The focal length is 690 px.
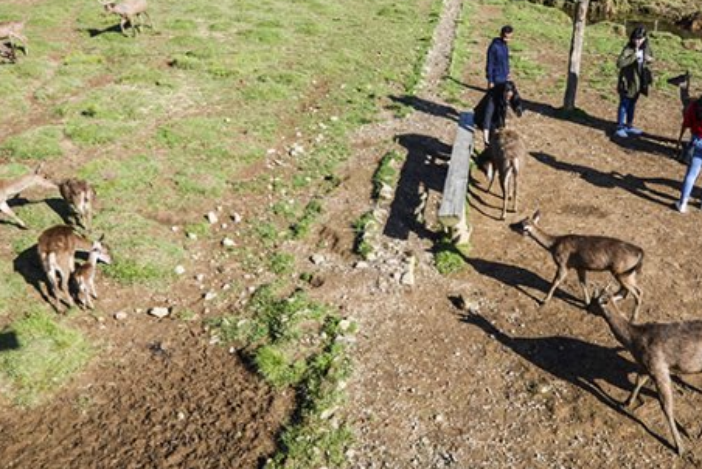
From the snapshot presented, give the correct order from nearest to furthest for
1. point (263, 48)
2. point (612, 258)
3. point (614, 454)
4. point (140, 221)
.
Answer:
point (614, 454), point (612, 258), point (140, 221), point (263, 48)

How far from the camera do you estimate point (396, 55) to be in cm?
1971

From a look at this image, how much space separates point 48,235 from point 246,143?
538 cm

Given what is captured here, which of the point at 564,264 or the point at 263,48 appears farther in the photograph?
the point at 263,48

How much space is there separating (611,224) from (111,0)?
61.7 ft

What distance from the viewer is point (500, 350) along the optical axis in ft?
27.8

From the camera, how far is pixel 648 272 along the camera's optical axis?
32.1ft

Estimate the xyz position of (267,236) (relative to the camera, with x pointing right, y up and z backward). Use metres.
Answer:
(-1.30, -0.03, -10.98)

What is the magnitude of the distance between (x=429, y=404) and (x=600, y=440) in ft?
6.05

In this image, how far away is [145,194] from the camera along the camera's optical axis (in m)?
12.0

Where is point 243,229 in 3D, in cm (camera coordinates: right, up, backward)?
(-173, 10, -1126)

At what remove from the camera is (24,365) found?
8.26 m

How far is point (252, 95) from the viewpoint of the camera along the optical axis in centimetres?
1623

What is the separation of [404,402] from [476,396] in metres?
0.82

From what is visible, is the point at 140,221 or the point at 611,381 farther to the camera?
the point at 140,221

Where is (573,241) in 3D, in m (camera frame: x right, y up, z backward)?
(2.99, -0.09, -9.10)

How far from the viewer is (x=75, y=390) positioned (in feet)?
26.6

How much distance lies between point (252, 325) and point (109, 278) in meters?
2.35

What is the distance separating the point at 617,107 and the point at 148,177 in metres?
10.8

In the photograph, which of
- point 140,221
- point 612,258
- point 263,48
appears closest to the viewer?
point 612,258

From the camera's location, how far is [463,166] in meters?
11.2

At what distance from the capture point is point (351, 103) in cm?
1612

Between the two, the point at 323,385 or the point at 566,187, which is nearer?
the point at 323,385
